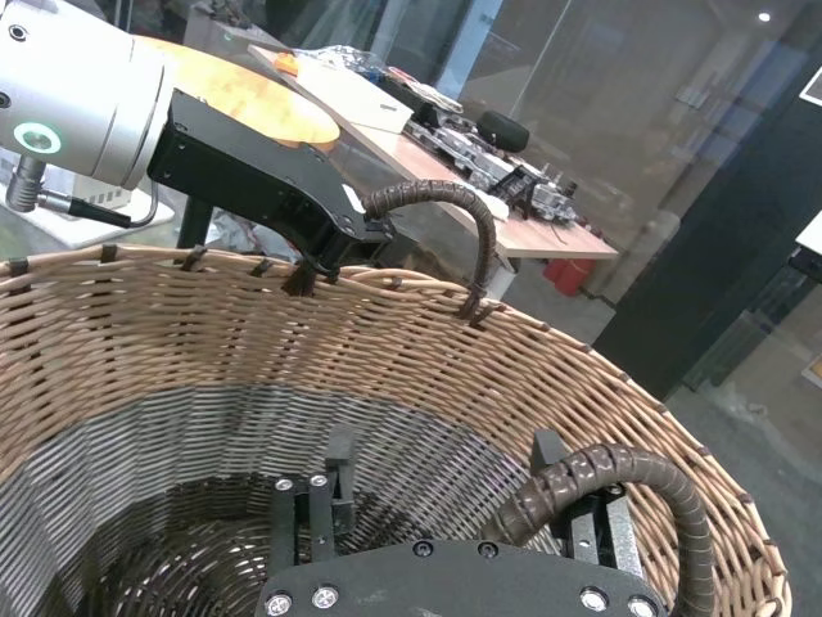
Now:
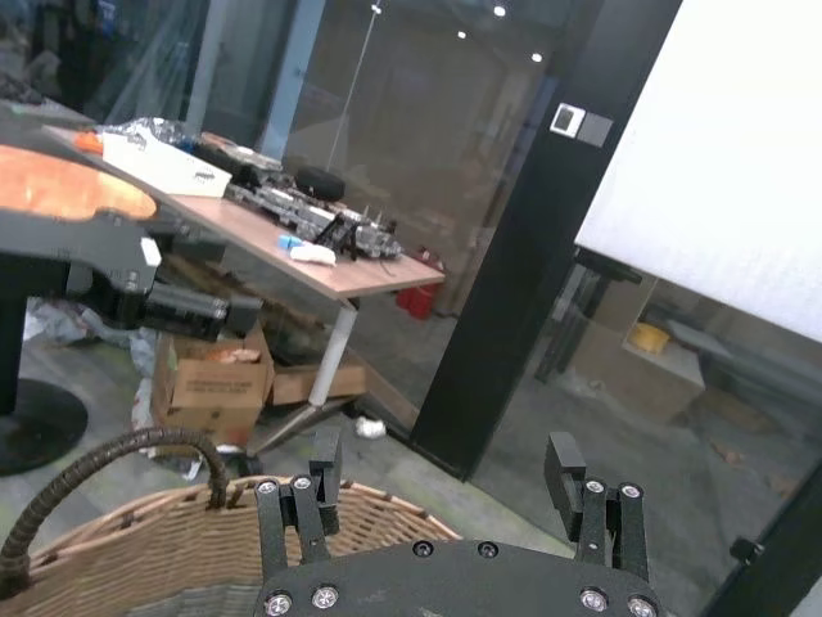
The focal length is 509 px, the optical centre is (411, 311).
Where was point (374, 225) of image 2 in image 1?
[552, 185]
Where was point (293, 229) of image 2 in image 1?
[466, 175]
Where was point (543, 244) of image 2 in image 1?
[751, 237]
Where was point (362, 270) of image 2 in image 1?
[533, 231]
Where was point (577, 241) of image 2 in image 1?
[800, 239]
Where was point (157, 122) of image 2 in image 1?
[349, 51]
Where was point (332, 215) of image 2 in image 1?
[510, 167]
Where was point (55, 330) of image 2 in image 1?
[229, 240]
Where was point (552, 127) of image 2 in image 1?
[803, 95]
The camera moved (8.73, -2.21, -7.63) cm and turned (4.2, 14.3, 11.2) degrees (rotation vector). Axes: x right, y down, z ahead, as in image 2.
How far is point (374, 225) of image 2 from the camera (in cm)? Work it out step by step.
In image 1: (552, 185)
Lens distortion: small
Without the rotation = (552, 185) rotated by (-4.2, -14.3, -11.2) degrees = (399, 215)
Parallax in x = 399 − 374 = 25 px
Pixels from centre = 399 − 411 = -12 px
Depth = (focal length × move right − pixels from centre × move ahead) ÷ parallax = (509 × 8.73 − (-12) × (-7.63)) ÷ 25 = (4443.57 − 91.56) ÷ 25 = 4352.01 ÷ 25 = 174.1 cm
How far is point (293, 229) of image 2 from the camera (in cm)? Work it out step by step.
In image 1: (466, 175)
Lens distortion: small
Without the rotation = (466, 175) rotated by (-4.2, -14.3, -11.2) degrees = (315, 217)
Parallax in x = 315 − 293 = 22 px
Pixels from centre = 315 − 411 = -96 px
Depth = (focal length × move right − pixels from centre × move ahead) ÷ parallax = (509 × 8.73 − (-96) × (-7.63)) ÷ 22 = (4443.57 − 732.48) ÷ 22 = 3711.09 ÷ 22 = 168.7 cm
